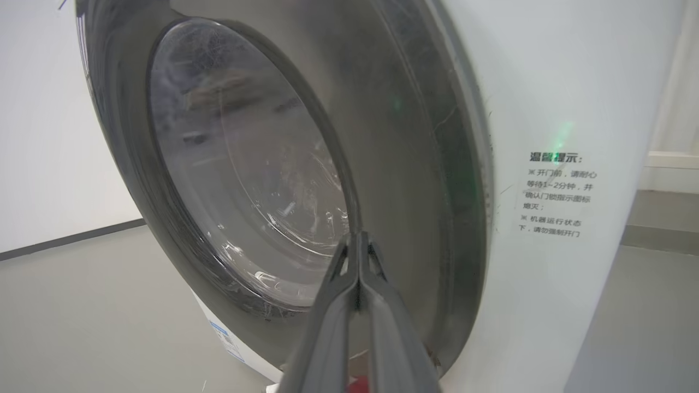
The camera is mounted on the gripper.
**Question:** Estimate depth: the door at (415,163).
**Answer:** That's 0.129 m.

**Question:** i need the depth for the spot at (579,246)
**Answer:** That's 0.136 m.

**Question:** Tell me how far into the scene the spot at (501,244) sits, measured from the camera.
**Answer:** 0.160 m.

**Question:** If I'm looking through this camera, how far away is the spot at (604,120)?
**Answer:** Close to 0.112 m.

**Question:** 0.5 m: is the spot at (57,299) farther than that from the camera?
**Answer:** yes

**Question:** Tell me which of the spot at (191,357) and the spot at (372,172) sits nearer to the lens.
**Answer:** The nearer one is the spot at (372,172).

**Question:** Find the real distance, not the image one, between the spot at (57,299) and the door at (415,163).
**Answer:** Approximately 1.483 m.

